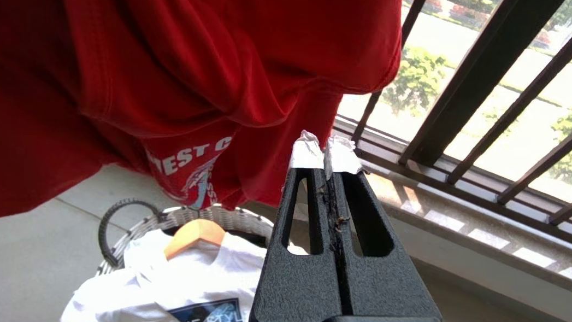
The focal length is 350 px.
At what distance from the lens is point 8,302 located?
88.9cm

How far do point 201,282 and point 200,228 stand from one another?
0.366ft

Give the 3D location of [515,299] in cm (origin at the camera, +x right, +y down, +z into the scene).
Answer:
(65.8, 39.8, 99.4)

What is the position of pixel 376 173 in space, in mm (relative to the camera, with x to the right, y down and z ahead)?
(239, 31, 931)

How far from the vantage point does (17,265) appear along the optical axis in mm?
941

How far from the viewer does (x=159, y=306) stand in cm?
60.2

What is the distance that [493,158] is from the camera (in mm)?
857

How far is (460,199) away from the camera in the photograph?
3.032 ft

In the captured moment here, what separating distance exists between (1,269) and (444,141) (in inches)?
46.31

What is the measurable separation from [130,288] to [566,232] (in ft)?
3.251

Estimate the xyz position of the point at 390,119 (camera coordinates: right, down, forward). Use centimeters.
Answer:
(27.6, -11.0, 92.8)

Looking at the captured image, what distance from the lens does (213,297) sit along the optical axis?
2.032 feet

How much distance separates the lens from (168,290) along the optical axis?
0.623m

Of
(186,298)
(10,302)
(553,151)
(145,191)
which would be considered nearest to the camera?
(186,298)

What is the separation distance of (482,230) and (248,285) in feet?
2.027

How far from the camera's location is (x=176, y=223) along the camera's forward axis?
74.7cm

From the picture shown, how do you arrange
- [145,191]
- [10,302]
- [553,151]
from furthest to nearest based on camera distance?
[145,191] > [10,302] > [553,151]

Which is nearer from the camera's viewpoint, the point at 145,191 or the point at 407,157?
the point at 407,157

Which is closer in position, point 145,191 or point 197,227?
point 197,227

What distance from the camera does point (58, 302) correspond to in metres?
0.901

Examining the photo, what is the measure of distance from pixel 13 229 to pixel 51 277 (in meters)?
0.198

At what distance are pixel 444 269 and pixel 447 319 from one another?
0.140 meters
